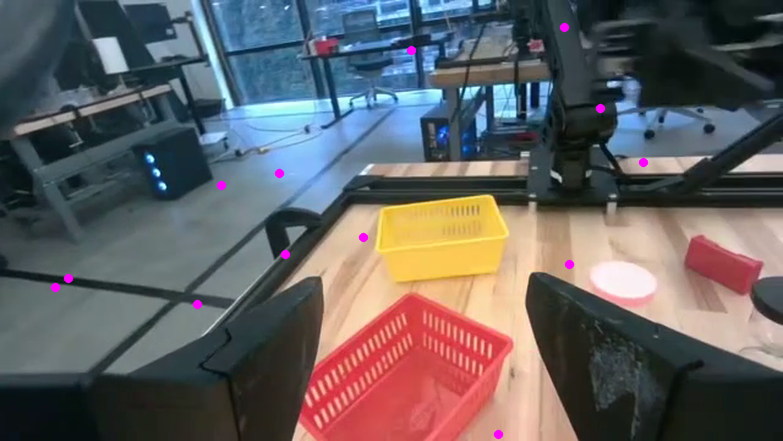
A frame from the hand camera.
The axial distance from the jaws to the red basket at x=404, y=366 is 20.9cm.
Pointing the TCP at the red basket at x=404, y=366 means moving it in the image down.
